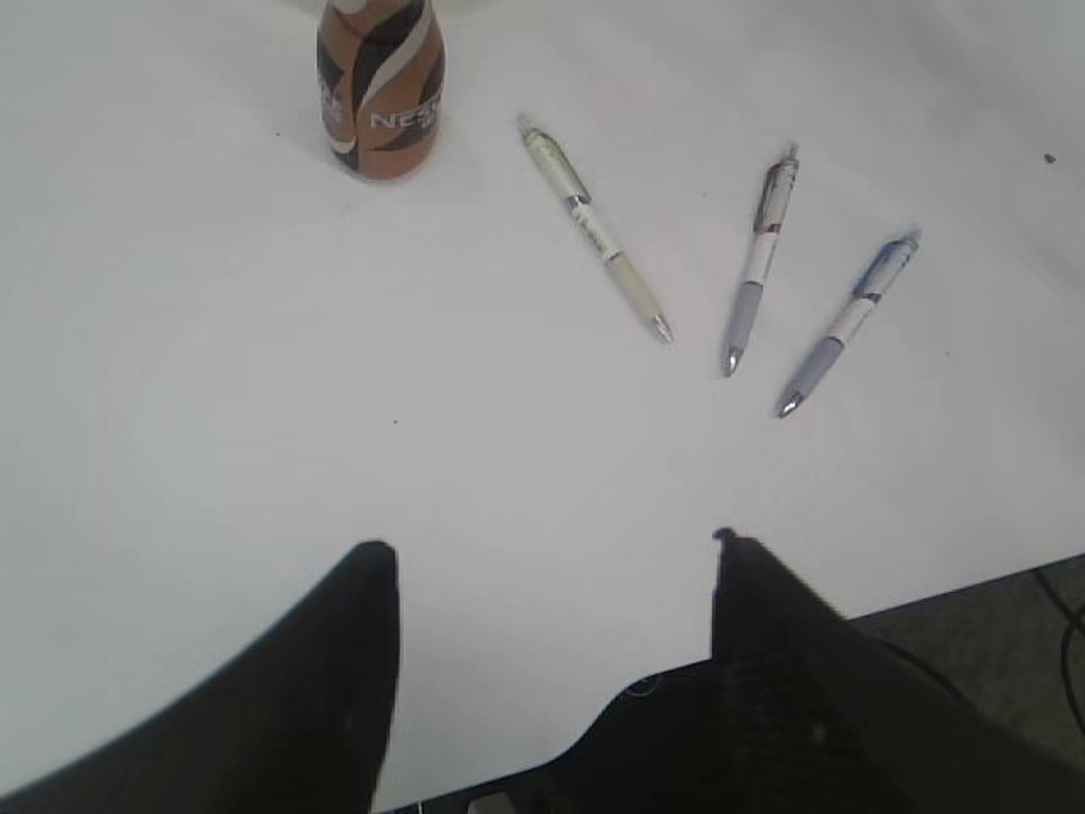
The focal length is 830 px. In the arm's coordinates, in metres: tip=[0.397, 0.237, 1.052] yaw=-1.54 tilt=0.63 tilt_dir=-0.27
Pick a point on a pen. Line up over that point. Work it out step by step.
Pen: pixel (551, 161)
Going straight down, the gripper lands at: (423, 582)
Error right in the picture ≈ 0.061 m
Error up in the picture ≈ 0.223 m
Picture right, in the arm's axes = (cos(yaw), sin(yaw)) = (cos(-1.54), sin(-1.54)) = (0.031, -1.000)
Picture up, in the arm's axes = (-sin(yaw), cos(yaw)) = (1.000, 0.031)
Move = error right * picture right + error up * picture up = 0.061 * (0.031, -1.000) + 0.223 * (1.000, 0.031) = (0.225, -0.054) m
New position = tip + move = (0.397, 0.237) + (0.225, -0.054) = (0.622, 0.183) m
Length of the move = sqrt(0.225^2 + (-0.054)^2) = 0.231 m
Lined up already (within 0.02 m)? 0.231 >= 0.02, so no
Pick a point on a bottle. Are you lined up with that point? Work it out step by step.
Bottle: pixel (378, 46)
Going straight down, the gripper lands at: (423, 582)
Error right in the picture ≈ -0.032 m
Error up in the picture ≈ 0.213 m
Picture right, in the arm's axes = (cos(yaw), sin(yaw)) = (cos(-1.54), sin(-1.54)) = (0.031, -1.000)
Picture up, in the arm's axes = (-sin(yaw), cos(yaw)) = (1.000, 0.031)
Move = error right * picture right + error up * picture up = -0.032 * (0.031, -1.000) + 0.213 * (1.000, 0.031) = (0.212, 0.039) m
New position = tip + move = (0.397, 0.237) + (0.212, 0.039) = (0.609, 0.276) m
Length of the move = sqrt(0.212^2 + 0.039^2) = 0.216 m
Lined up (within 0.02 m)? 0.216 >= 0.02, so no
